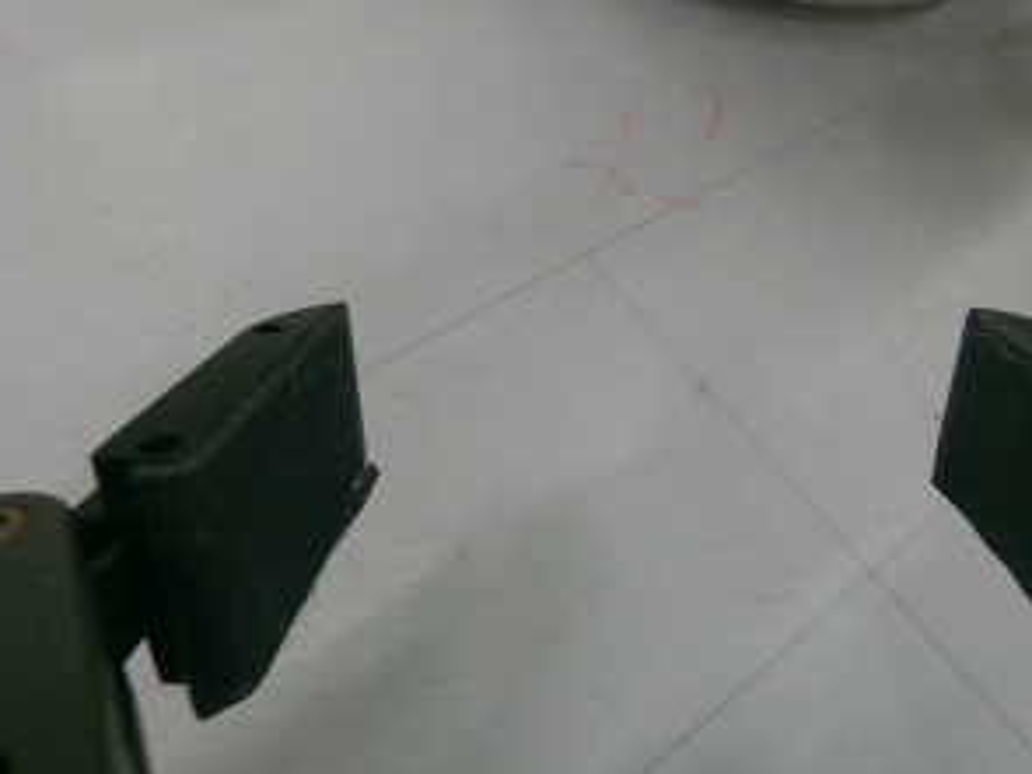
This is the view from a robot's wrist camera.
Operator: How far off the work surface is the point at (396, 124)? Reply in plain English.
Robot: Measured up from the work surface, the point at (396, 124) is at 0.0 centimetres.
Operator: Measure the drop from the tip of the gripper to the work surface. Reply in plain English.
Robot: To bring its tips level with the work surface, the hand must descend 4.5 centimetres.
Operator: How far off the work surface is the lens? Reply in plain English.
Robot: The lens's height over the work surface is 13.7 centimetres.
